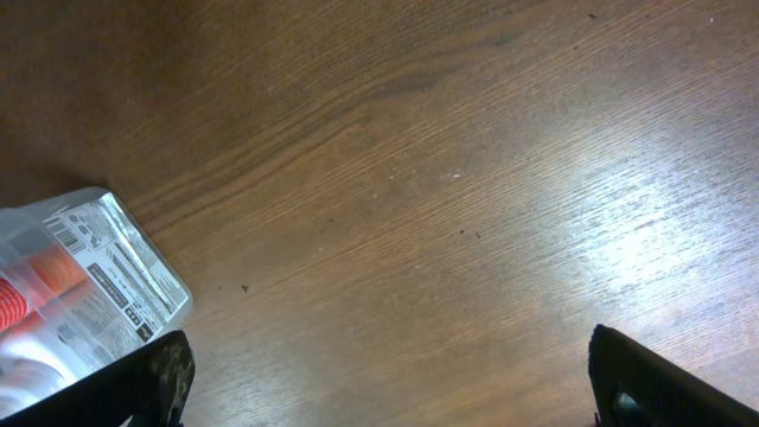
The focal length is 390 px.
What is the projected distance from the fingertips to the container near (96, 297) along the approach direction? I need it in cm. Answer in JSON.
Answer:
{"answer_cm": 10.1}
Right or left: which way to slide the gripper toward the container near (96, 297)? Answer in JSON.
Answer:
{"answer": "left"}
